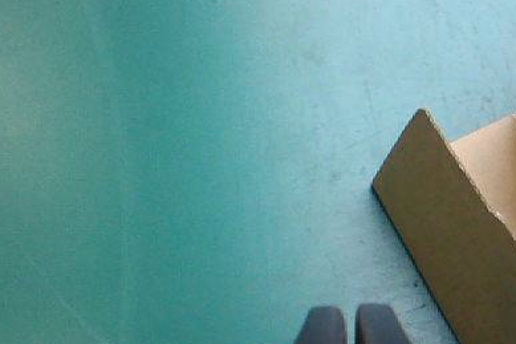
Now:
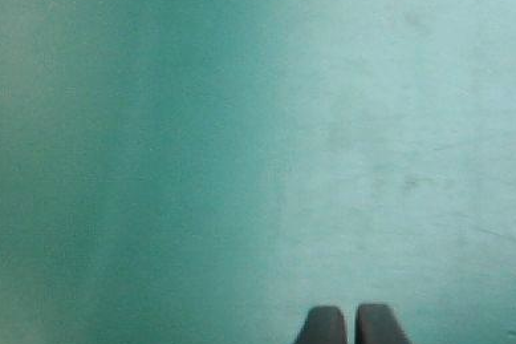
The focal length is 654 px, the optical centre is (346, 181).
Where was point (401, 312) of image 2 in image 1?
[345, 270]
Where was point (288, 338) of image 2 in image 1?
[268, 306]
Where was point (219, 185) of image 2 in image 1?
[195, 211]
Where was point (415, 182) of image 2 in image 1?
[337, 175]
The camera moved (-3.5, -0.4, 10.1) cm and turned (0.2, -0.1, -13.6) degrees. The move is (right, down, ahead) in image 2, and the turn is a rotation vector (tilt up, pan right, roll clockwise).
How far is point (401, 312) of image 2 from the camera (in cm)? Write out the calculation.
In image 1: (345, 270)
Lens distortion: small
Corrected for the turn = (345, 270) rotated by (-0.2, 0.1, 13.6) degrees = (325, 270)
Shift in x = 325 - 401 = -76 px
Pixels from centre = 325 - 346 = -21 px
Depth = (focal length * move right - pixels from centre * move ahead) / shift = (654 * (-3.5) - (-21) * 10.1) / (-76) = (-2289 - (-212.1)) / (-76) = -2076.9 / (-76) = 27.3 cm
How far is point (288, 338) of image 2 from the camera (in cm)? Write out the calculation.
In image 1: (268, 306)
Lens distortion: small
Corrected for the turn = (268, 306) rotated by (-0.2, 0.1, 13.6) degrees = (242, 287)
Shift in y = 287 - 338 = -51 px
Pixels from centre = 287 - 181 = 106 px
Depth = (focal length * move down - pixels from centre * move ahead) / shift = (654 * (-0.4) - 106 * 10.1) / (-51) = (-261.6 - 1070.6) / (-51) = -1332.2 / (-51) = 26.1 cm
